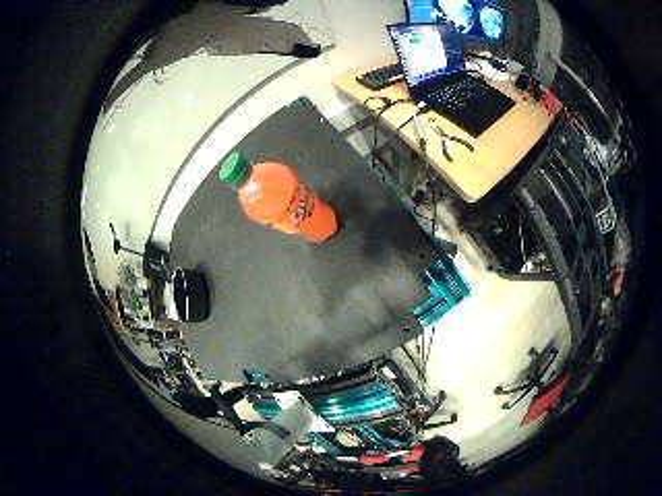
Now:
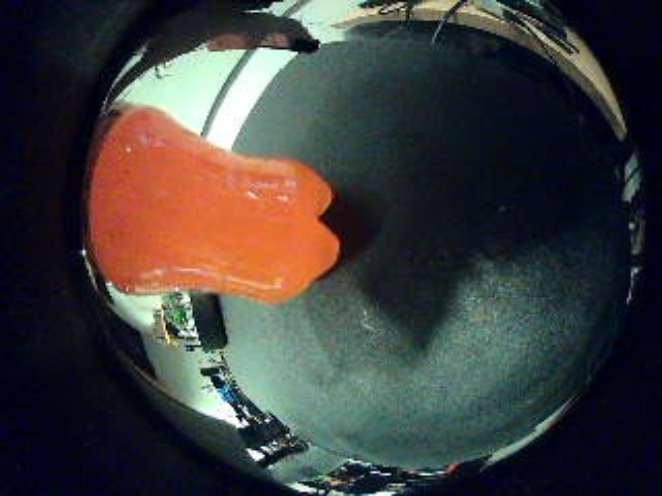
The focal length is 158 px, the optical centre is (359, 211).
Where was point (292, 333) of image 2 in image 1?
[306, 264]
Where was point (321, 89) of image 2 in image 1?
[325, 167]
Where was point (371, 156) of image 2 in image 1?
[343, 207]
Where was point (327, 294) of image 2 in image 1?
[326, 244]
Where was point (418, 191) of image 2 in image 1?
[353, 218]
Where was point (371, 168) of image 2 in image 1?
[342, 210]
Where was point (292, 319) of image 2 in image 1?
[308, 257]
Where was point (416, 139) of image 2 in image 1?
[355, 205]
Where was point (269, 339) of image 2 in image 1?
[288, 275]
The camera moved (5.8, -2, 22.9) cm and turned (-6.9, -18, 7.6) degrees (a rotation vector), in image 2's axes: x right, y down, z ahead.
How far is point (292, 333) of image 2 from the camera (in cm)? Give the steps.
In image 1: (306, 264)
Lens distortion: too large to triangulate
Estimated depth: about 9.6 cm
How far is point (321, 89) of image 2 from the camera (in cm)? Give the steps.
In image 1: (325, 167)
Lens distortion: too large to triangulate
Estimated depth: about 13.6 cm
